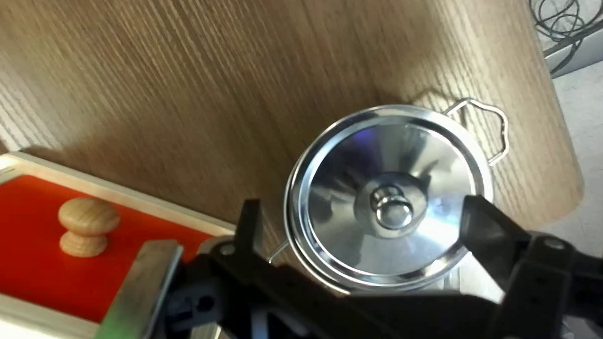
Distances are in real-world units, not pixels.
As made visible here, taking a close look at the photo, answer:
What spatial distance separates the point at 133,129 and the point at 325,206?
122mm

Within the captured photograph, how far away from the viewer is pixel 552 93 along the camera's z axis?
0.205m

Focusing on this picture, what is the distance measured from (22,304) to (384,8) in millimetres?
206

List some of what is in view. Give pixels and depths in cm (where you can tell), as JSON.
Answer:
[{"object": "silver pot", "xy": [292, 230]}, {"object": "silver lid", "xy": [346, 165], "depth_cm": 18.6}]

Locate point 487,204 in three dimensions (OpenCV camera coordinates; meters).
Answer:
(0.077, 0.014, 0.152)

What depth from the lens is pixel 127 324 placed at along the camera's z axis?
0.277ft

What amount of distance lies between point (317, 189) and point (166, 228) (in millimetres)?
95

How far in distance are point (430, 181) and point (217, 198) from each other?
12.5cm

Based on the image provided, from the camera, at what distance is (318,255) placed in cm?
19.7

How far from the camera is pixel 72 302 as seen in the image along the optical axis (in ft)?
0.469

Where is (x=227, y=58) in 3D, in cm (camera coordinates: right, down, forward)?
(-4.1, -6.1, 20.2)

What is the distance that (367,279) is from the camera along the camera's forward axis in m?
0.198

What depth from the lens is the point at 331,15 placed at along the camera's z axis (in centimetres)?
19.4

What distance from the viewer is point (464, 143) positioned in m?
0.181

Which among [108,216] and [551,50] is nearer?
[108,216]

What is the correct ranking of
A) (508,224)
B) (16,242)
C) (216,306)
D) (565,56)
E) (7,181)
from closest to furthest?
(216,306) < (508,224) < (16,242) < (7,181) < (565,56)

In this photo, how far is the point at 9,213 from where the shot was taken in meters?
0.172

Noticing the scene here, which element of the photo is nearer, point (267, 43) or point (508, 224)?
point (508, 224)
